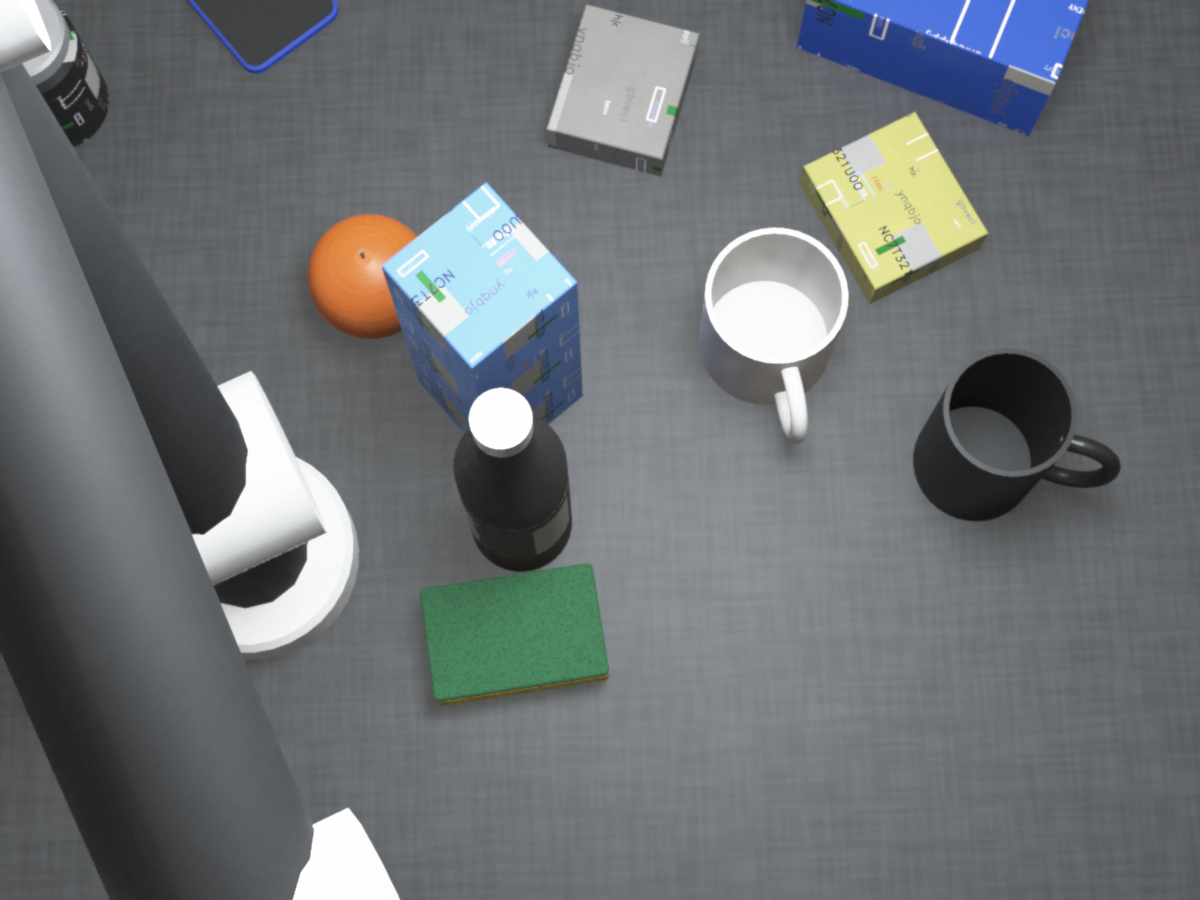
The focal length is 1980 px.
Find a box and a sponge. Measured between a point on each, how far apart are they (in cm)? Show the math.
Box: at (892, 207), depth ≈ 119.0 cm
Sponge: at (514, 634), depth ≈ 112.8 cm
Gap in the image plane ≈ 33.7 cm
Depth gap = 119.0 - 112.8 = 6.2 cm
Total distance = sqrt(gap in the image plane^2 + depth gap^2) = sqrt(33.7^2 + 6.2^2) = 34.3 cm
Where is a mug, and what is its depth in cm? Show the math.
Position in the image: (1003, 432)
Edge pixels: (982, 352), (1025, 495)
Span in the image = sqrt((1025 - 982)^2 + (495 - 352)^2) = 149 px
Actual span ≈ 8.5 cm
Distance from the camera = focal length * actual span / span in the image = 1980 * 8.5 / 149 = 113.0 cm
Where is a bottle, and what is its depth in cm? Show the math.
Position in the image: (513, 483)
Edge pixels: (457, 487), (567, 473)
Span in the image = sqrt((567 - 457)^2 + (487 - 473)^2) = 111 px
Actual span ≈ 5.8 cm
Distance from the camera = focal length * actual span / span in the image = 1980 * 5.8 / 111 = 103.5 cm
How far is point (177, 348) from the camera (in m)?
0.845
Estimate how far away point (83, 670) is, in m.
0.611
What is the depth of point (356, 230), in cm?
115.0
